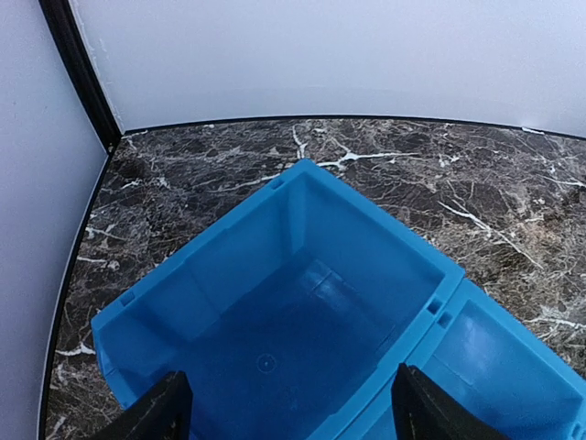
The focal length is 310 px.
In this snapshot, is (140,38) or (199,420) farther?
(140,38)

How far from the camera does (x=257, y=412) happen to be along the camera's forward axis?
235 millimetres

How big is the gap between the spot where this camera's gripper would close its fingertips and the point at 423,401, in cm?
4.2

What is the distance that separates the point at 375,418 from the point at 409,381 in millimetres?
83

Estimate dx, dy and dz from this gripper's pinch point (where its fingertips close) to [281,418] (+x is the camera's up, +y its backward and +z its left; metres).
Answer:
(-0.114, -0.140, 0.006)

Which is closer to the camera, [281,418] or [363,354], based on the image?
[281,418]

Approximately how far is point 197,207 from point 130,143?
192 millimetres

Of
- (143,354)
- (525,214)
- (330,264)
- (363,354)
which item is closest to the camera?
(143,354)

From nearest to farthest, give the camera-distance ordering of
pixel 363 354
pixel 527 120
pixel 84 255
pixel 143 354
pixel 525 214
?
pixel 143 354, pixel 363 354, pixel 84 255, pixel 525 214, pixel 527 120

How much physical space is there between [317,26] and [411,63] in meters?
0.157

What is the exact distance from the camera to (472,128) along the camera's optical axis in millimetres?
458

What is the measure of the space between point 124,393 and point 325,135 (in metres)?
0.398

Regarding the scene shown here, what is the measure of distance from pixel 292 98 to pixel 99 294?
385 millimetres

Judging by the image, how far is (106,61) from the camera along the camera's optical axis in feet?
1.240

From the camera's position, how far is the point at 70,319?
0.930 ft

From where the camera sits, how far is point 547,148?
1.440 ft

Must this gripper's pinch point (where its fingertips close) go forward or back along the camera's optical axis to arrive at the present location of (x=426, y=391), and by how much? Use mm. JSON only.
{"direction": "back", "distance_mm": 19}

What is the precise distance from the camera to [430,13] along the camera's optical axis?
1.114 ft

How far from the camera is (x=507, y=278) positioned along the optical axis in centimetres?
30.1

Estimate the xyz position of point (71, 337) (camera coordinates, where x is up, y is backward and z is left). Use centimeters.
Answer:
(-12.7, -27.1, 23.2)

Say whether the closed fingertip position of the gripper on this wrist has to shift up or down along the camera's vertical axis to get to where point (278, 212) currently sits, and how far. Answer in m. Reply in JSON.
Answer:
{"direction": "up", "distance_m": 0.061}

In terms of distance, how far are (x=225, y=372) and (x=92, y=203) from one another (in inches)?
12.45

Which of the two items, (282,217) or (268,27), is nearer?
(282,217)

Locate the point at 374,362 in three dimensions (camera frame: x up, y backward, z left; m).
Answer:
(-0.128, -0.257, -0.081)

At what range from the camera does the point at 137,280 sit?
1.030ft

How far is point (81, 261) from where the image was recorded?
0.326 m

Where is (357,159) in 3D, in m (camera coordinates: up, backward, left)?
(0.084, -0.410, -0.097)
